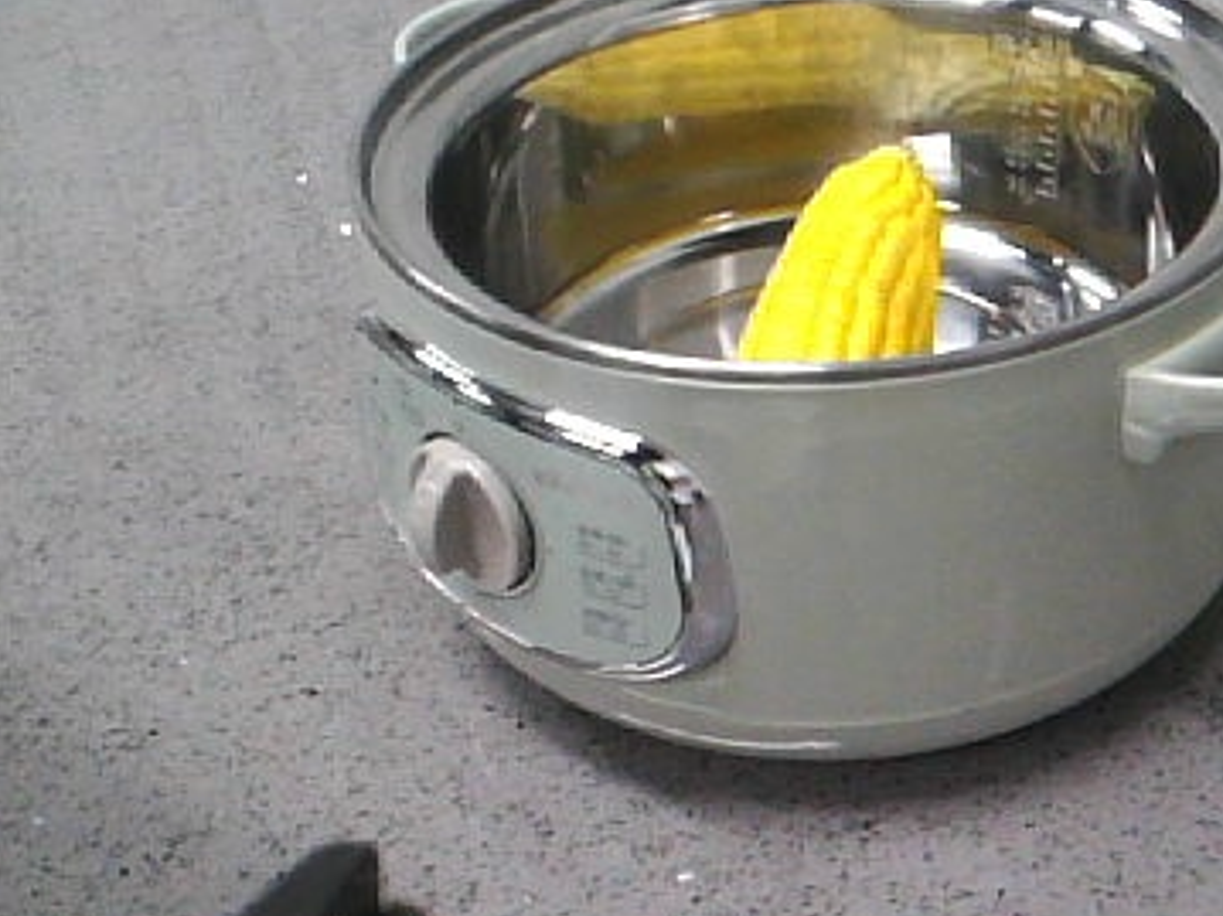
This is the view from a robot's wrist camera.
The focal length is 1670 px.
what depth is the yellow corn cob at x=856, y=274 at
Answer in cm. 44cm
